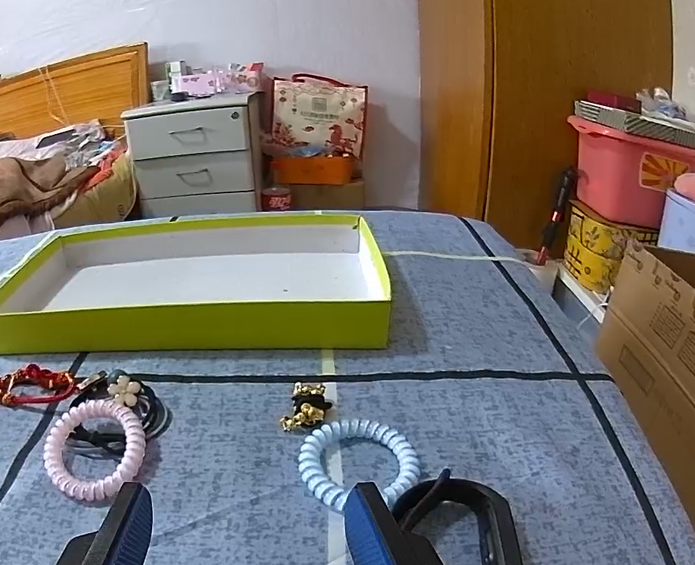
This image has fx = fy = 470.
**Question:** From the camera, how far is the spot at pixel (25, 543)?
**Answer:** Maybe 5.2 inches.

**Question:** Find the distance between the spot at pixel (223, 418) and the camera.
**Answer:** That's 8.5 inches.

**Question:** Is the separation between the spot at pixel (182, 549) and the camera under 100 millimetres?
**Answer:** No

